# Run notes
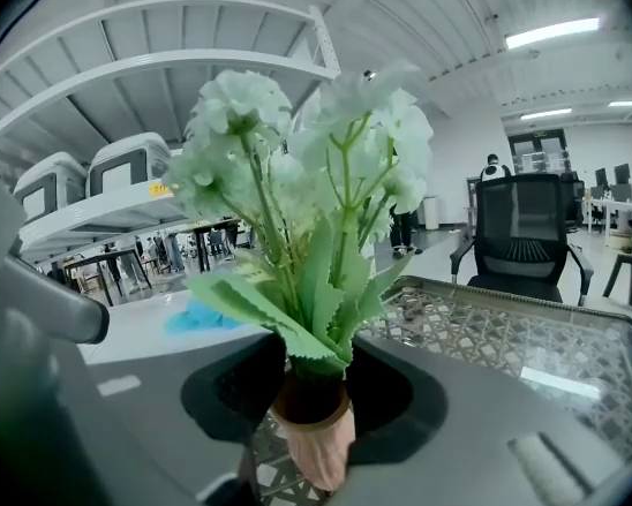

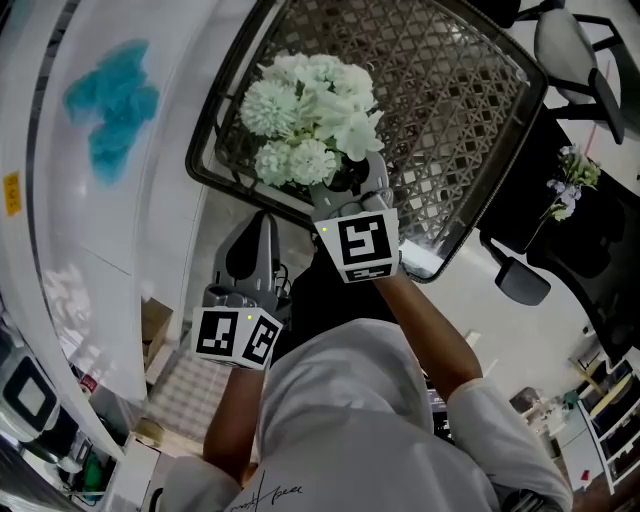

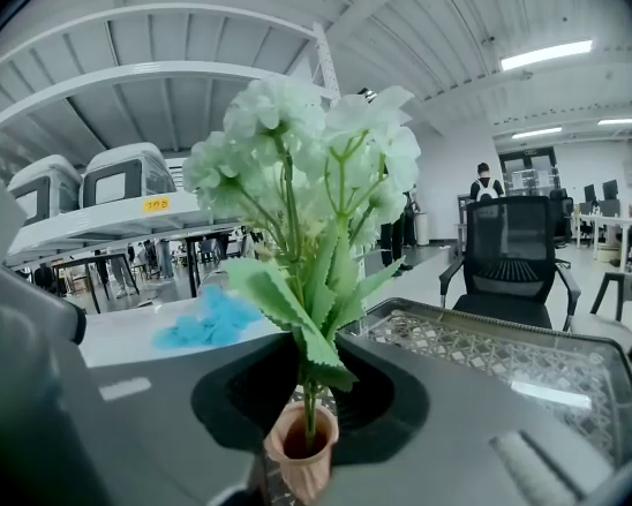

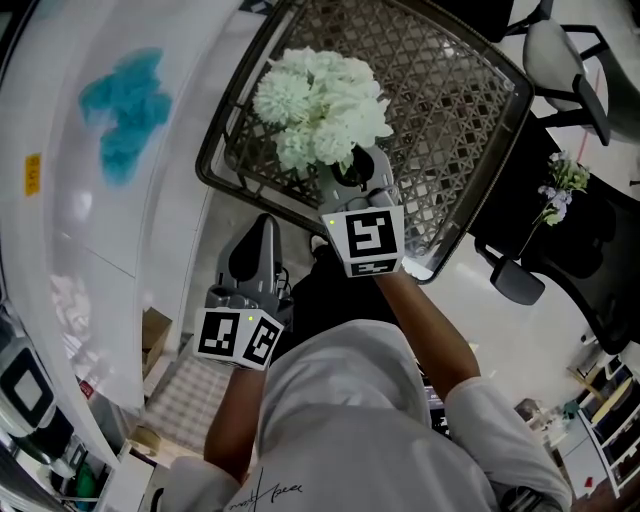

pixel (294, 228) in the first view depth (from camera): 0.087m
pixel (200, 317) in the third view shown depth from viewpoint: 0.481m
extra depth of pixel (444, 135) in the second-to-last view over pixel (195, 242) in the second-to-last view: 0.991m
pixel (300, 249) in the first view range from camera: 0.086m
